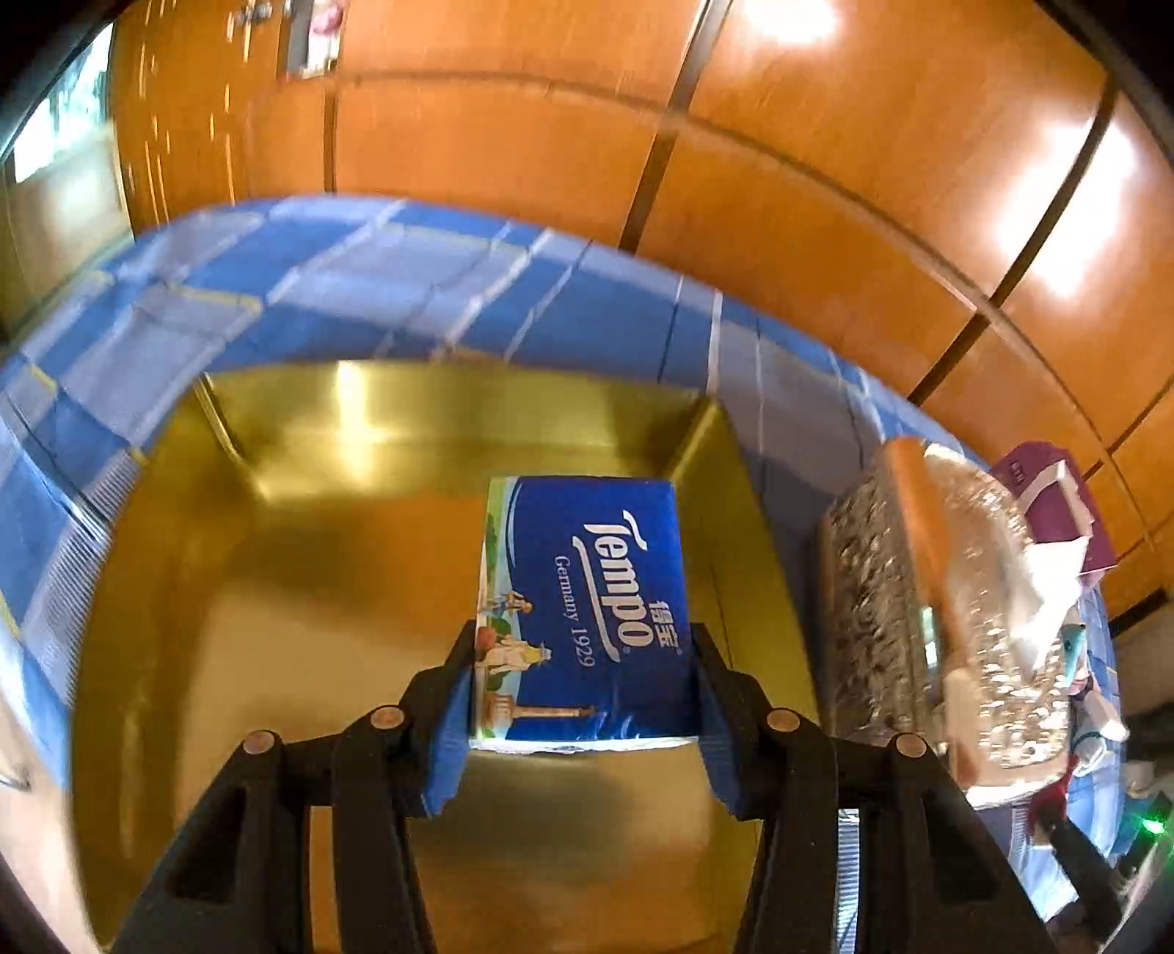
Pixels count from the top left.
Should the camera pan right to bring the open gold box @ (x=294, y=585) to the centre of the shot?
no
With sorted(objs, key=lambda o: o.x), would the open gold box @ (x=294, y=585) appear before or after a detection at the image's centre column?
before
